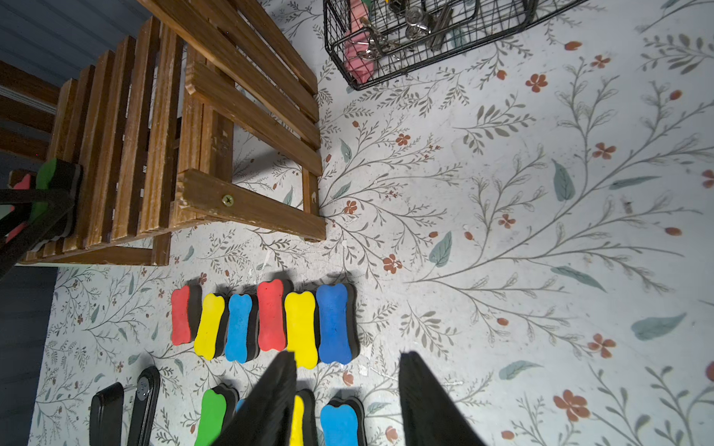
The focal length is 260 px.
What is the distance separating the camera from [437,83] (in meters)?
0.281

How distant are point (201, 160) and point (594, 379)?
321 mm

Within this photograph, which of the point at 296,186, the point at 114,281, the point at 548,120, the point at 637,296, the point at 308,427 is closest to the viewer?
the point at 637,296

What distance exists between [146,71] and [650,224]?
439 mm

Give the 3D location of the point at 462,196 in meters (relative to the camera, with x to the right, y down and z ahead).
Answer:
(0.101, -0.025, 0.252)

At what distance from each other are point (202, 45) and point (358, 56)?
0.156 metres

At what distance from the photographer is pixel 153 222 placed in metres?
0.190

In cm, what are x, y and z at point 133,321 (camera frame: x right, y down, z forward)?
(-36.5, 15.1, 41.3)

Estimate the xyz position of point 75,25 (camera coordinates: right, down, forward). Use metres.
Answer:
(-0.525, -0.343, 0.455)

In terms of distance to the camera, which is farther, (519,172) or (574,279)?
(519,172)

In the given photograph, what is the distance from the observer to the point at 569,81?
0.233 m

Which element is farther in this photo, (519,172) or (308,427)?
(308,427)

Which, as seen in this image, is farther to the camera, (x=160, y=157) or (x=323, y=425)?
(x=323, y=425)

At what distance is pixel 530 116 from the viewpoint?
0.788ft

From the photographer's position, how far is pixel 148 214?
19.4cm

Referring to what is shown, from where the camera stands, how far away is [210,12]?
0.191 meters

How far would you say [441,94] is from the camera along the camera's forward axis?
0.277 m

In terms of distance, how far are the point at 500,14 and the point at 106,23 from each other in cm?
66.1

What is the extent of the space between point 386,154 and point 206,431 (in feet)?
1.198

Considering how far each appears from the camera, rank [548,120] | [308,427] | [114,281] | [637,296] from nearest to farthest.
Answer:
1. [637,296]
2. [548,120]
3. [308,427]
4. [114,281]

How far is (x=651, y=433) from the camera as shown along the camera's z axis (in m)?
0.182

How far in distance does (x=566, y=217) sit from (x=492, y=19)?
200mm

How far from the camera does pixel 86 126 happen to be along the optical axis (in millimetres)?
264
